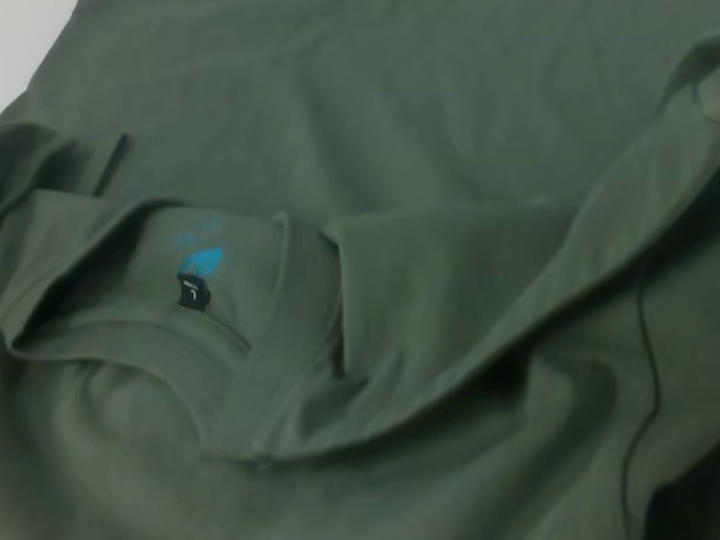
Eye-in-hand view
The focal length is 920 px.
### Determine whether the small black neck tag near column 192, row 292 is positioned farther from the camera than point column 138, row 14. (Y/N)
N

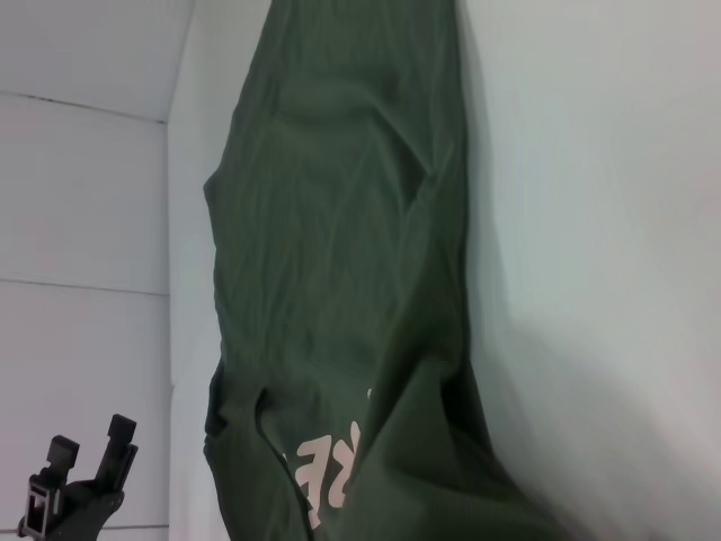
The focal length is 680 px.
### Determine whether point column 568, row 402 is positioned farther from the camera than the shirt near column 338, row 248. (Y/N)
N

